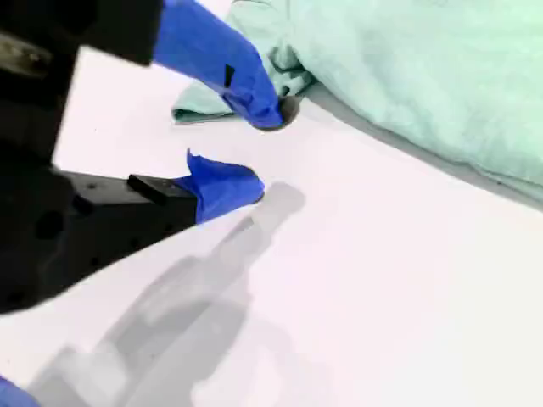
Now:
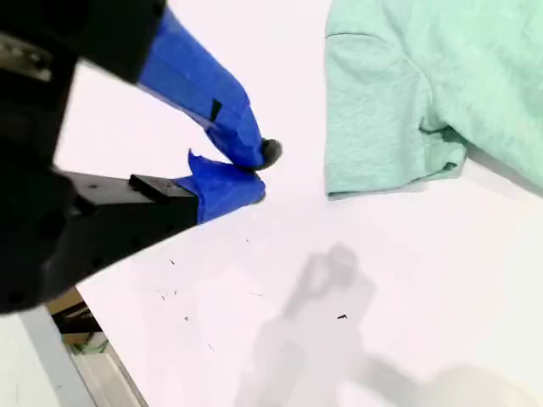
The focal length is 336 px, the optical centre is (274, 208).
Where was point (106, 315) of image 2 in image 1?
out of view
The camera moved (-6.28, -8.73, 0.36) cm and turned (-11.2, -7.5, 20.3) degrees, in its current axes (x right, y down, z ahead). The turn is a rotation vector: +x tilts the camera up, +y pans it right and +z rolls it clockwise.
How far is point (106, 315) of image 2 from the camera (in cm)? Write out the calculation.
Match in image 1: out of view, so can't triangulate
Estimated depth ≈ 28.5 cm
